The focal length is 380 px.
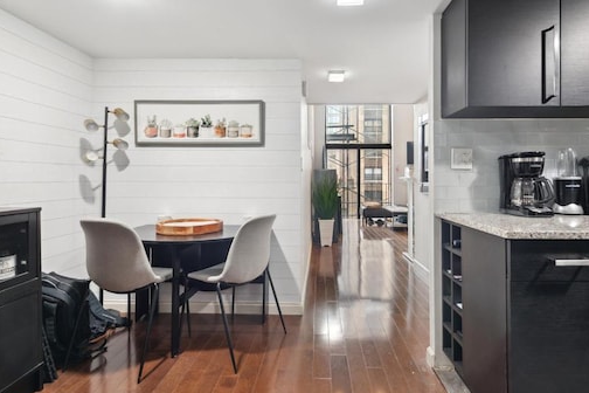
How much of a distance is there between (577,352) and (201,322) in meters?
2.64

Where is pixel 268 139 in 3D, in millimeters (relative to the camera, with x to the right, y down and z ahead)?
(-227, -504, 3386)

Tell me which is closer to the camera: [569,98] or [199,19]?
[569,98]

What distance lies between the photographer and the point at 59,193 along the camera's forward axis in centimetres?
314

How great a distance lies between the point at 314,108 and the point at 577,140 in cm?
659

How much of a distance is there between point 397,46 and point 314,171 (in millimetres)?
4185

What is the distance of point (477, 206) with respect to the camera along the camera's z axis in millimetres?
2351

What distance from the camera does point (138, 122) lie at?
3432 millimetres

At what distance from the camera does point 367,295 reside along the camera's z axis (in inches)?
152

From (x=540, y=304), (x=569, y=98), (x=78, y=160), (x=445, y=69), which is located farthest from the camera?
(x=78, y=160)

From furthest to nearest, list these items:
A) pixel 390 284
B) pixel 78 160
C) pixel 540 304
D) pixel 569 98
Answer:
1. pixel 390 284
2. pixel 78 160
3. pixel 569 98
4. pixel 540 304

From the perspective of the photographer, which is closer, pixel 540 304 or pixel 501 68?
pixel 540 304

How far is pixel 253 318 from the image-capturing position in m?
3.35

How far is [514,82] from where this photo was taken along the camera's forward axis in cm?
196

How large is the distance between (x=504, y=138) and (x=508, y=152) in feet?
0.30

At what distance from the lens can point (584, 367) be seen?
153 centimetres

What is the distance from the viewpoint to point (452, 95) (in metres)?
2.17

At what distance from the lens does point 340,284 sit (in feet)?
14.0

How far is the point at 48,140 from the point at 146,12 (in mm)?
1287

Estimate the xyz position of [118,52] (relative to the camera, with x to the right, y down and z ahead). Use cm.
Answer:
(-148, -122, 327)

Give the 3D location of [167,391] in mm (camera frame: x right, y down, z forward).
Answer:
(-704, 1086, 2216)

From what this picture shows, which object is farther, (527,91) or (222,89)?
(222,89)

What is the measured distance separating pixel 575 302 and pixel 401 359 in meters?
1.24
